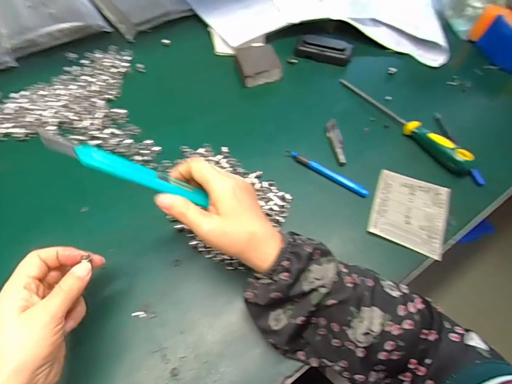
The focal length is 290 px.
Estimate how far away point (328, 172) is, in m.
0.39
